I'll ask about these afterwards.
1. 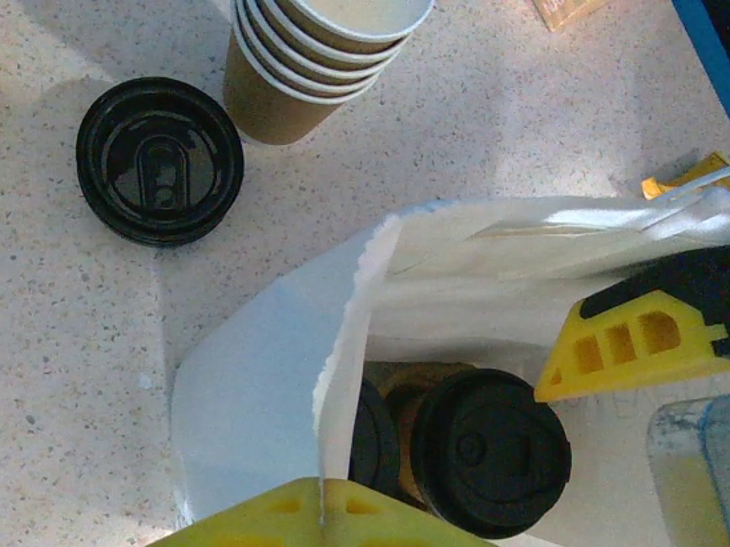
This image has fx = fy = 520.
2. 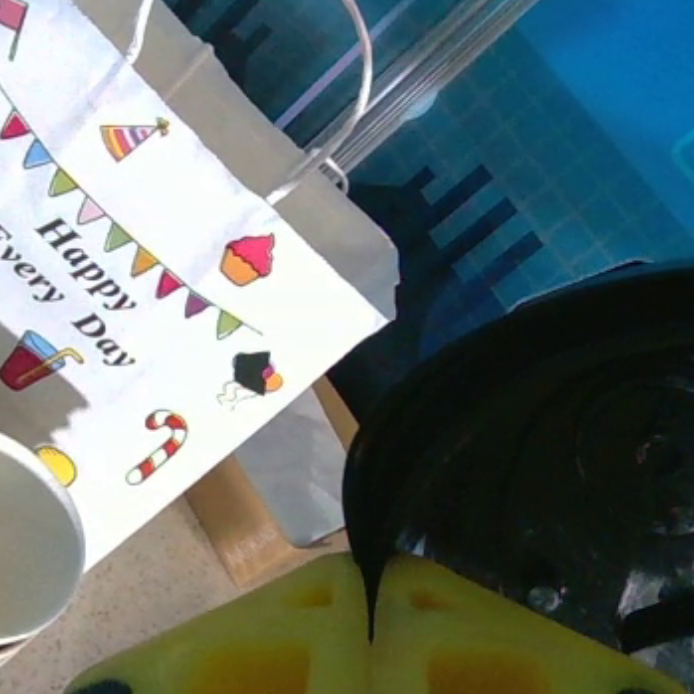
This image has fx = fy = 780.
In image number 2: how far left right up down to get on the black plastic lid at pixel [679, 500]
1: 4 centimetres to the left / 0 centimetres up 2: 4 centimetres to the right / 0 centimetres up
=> 2
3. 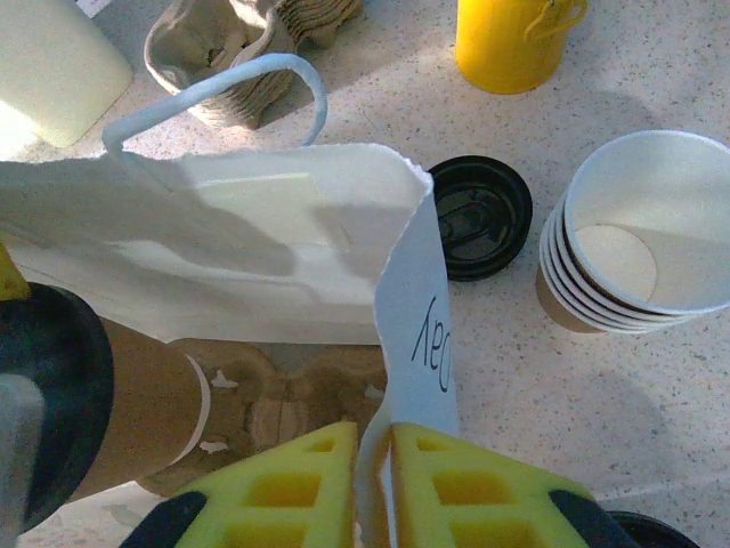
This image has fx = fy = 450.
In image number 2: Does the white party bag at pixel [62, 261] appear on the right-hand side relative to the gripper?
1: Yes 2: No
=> 2
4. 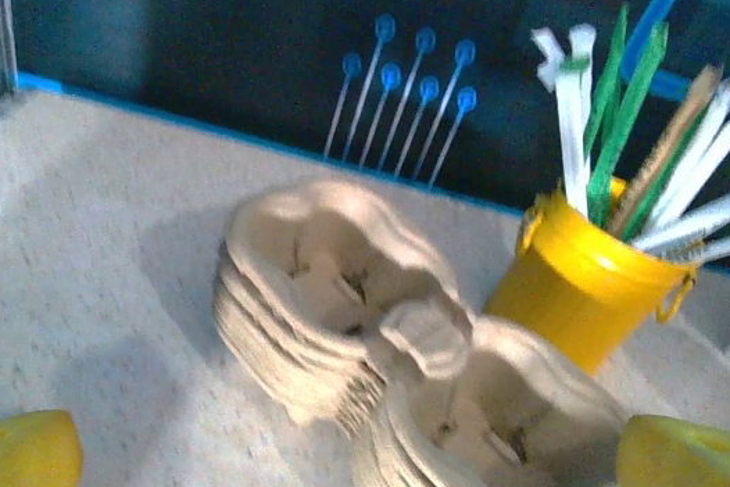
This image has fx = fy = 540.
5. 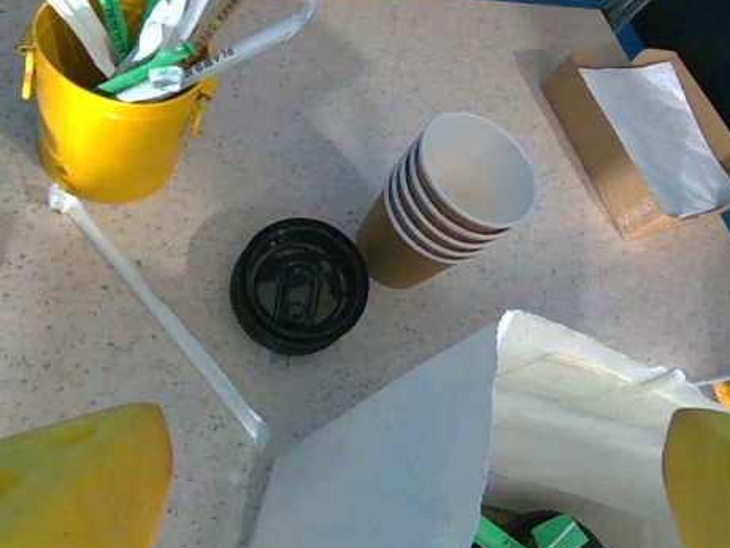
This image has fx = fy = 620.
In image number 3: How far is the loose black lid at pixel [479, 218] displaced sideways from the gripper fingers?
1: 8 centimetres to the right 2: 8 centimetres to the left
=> 1
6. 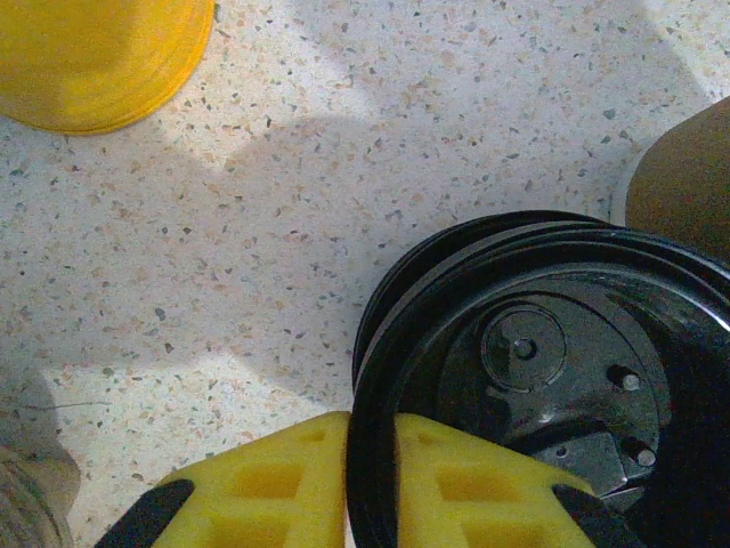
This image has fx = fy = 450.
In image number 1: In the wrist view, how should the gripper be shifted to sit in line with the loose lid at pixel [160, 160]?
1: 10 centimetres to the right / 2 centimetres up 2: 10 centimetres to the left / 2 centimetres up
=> 2
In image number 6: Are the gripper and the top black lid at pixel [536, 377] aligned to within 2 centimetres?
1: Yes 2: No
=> 2
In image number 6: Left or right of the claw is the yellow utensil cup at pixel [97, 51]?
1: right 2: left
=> 2
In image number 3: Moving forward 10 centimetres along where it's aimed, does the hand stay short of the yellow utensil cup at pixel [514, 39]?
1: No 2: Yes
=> 2
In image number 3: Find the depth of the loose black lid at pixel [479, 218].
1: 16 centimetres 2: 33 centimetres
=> 2
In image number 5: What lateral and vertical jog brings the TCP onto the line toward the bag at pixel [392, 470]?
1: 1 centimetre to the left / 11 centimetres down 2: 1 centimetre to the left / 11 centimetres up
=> 1
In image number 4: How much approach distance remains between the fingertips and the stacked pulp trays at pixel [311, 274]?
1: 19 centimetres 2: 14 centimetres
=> 1
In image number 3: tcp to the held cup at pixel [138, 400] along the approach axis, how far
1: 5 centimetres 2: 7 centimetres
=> 2
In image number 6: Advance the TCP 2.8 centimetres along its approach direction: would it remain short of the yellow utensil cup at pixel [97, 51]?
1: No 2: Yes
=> 2
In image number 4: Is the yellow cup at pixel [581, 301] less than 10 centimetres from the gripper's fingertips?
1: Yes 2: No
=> 2
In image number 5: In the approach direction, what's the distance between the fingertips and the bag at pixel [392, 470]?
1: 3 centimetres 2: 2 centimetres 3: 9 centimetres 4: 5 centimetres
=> 3
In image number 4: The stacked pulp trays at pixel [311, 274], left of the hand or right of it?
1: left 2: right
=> 1
